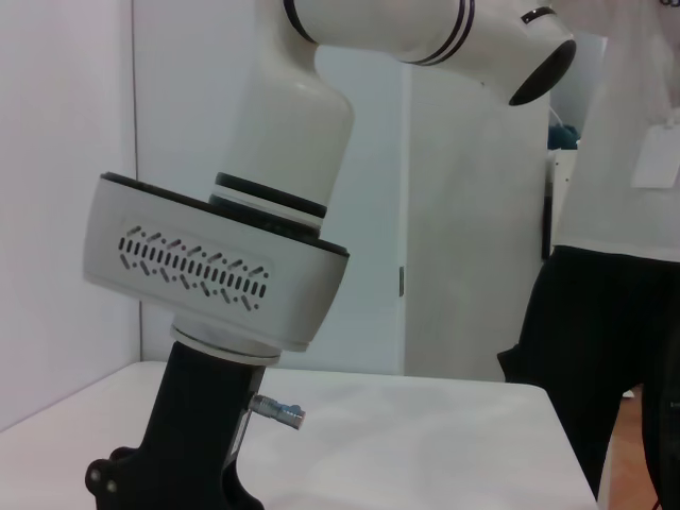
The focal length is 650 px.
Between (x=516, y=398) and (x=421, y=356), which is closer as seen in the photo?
(x=516, y=398)

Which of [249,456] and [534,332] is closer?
[249,456]

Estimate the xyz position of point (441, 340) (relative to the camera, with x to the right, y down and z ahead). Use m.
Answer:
(0.310, 0.234, 1.851)

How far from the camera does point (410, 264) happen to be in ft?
6.00

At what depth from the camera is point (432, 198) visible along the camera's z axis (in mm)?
1840

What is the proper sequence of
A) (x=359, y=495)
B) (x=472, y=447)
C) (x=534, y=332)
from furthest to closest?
(x=534, y=332) > (x=472, y=447) > (x=359, y=495)

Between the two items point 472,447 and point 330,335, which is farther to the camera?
point 330,335

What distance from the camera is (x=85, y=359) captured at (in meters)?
0.82

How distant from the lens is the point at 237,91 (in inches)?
35.81

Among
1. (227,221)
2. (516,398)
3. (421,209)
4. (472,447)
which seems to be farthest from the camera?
(421,209)

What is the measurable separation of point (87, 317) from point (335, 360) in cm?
33.9

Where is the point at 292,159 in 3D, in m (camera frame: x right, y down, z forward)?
(-0.020, -0.048, 0.316)

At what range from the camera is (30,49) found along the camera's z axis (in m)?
0.71

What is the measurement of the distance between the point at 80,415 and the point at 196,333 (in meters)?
0.49

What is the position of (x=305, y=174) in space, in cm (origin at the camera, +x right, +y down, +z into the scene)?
(-1.3, -4.1, 31.7)

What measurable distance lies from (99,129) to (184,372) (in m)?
0.61

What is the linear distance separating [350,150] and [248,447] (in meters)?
0.43

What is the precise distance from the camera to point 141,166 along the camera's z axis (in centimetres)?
94.1

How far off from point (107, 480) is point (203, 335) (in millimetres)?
97

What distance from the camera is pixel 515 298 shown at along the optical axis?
6.149ft

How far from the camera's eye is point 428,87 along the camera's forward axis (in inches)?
72.15

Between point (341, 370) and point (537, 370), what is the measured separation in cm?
30.7

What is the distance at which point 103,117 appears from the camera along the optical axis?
856 mm
